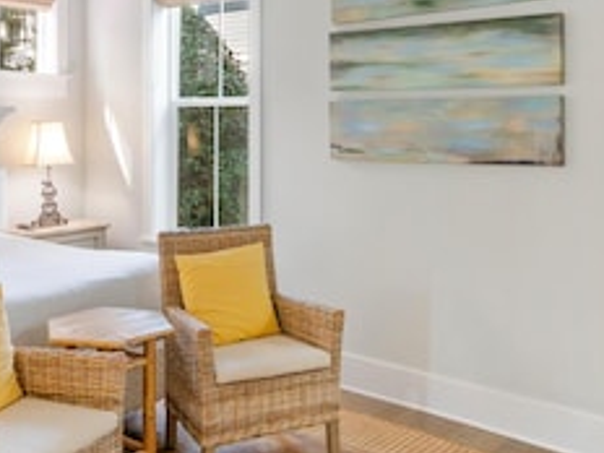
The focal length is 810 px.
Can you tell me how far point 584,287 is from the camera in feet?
10.7

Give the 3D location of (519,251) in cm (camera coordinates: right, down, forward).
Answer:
(93, 10, 344)

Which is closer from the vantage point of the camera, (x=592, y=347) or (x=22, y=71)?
(x=592, y=347)

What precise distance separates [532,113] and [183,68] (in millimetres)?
2487

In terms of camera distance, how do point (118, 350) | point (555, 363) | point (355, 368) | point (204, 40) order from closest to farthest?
point (118, 350) → point (555, 363) → point (355, 368) → point (204, 40)

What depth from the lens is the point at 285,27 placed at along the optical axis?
4207 millimetres

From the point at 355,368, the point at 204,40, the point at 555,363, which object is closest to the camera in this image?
the point at 555,363

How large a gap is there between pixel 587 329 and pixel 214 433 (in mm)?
1517

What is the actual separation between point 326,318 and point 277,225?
1.25m

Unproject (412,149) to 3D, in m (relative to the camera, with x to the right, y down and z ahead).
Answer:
(0.52, -0.36, 3.70)

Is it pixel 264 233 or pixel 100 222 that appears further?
pixel 100 222

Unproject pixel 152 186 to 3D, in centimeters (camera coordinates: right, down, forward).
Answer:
(-94, -27, 510)

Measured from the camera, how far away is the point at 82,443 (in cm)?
244

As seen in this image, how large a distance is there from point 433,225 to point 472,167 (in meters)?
0.34

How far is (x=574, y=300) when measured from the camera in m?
3.30

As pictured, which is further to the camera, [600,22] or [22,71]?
[22,71]

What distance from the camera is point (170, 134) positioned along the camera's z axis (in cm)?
511

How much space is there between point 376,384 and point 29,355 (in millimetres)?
1873

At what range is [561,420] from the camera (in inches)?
133

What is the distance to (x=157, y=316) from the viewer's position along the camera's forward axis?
3.13 m

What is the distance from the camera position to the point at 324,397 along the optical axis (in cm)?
318

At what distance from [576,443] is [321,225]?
5.19 feet

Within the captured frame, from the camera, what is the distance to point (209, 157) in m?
4.93
